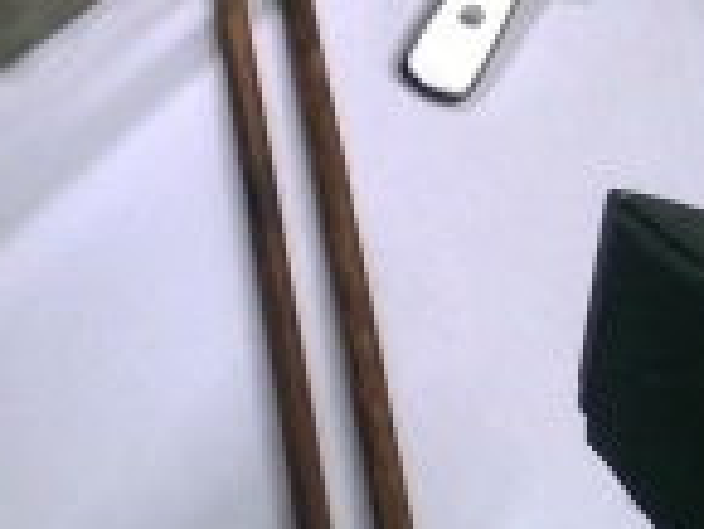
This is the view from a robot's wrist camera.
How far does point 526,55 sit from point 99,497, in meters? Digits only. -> 0.151
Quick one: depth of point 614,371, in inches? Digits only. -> 3.9
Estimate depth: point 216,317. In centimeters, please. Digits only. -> 19.9
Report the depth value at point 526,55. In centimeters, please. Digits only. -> 26.3
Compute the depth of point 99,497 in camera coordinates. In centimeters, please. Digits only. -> 17.4
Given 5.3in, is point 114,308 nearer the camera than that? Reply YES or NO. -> NO
